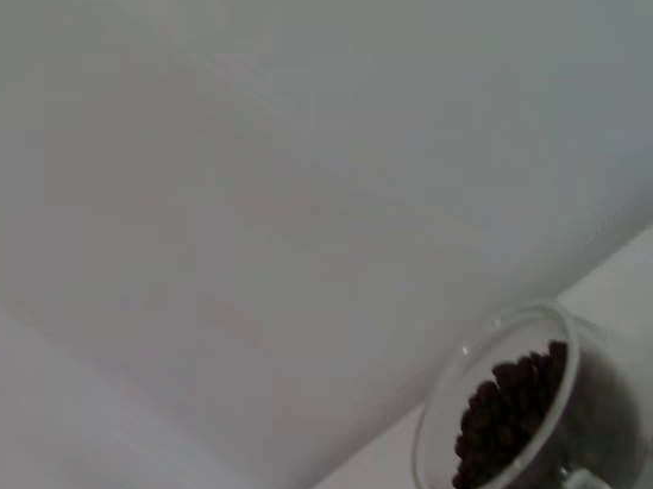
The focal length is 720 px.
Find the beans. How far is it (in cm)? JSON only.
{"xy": [510, 412], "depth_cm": 27.0}
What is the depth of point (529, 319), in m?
0.270
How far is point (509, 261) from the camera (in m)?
0.428
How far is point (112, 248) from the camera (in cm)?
47.7
